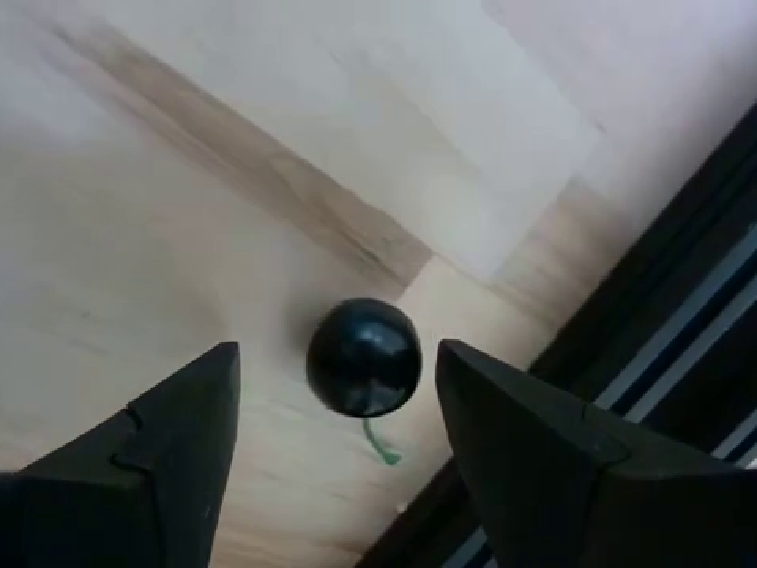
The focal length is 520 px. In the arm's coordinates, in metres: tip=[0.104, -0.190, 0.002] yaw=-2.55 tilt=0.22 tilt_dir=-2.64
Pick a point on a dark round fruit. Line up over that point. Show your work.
Dark round fruit: pixel (363, 358)
Where the gripper would land: (352, 370)
Error right in the picture ≈ 0.001 m
Error up in the picture ≈ 0.004 m
Picture right, in the arm's axes = (cos(yaw), sin(yaw)) = (cos(-2.55), sin(-2.55)) = (-0.830, -0.558)
Picture up, in the arm's axes = (-sin(yaw), cos(yaw)) = (0.558, -0.830)
Move = error right × picture right + error up × picture up = 0.001 × (-0.830, -0.558) + 0.004 × (0.558, -0.830) = (0.001, -0.004) m
New position = tip + move = (0.104, -0.190) + (0.001, -0.004) = (0.105, -0.194) m
Distance to move = √(0.001² + (-0.004)²) = 0.004 m
Lined up already (within 0.02 m)? 0.004 < 0.02, so yes
